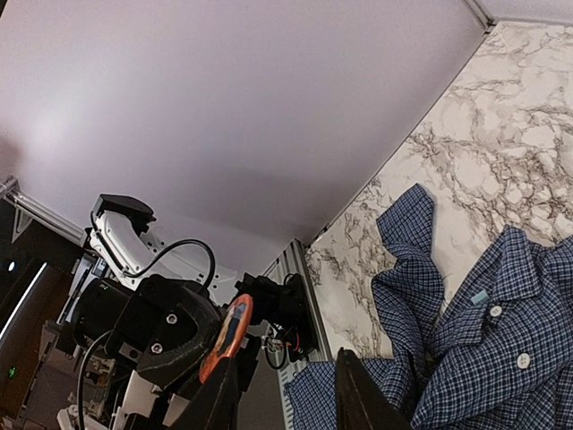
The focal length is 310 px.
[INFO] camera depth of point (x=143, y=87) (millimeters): 543
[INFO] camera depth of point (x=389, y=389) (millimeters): 239
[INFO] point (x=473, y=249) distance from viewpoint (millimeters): 344
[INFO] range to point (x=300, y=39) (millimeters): 535
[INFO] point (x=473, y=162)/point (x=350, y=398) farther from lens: point (x=473, y=162)
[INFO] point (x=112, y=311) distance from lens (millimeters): 233
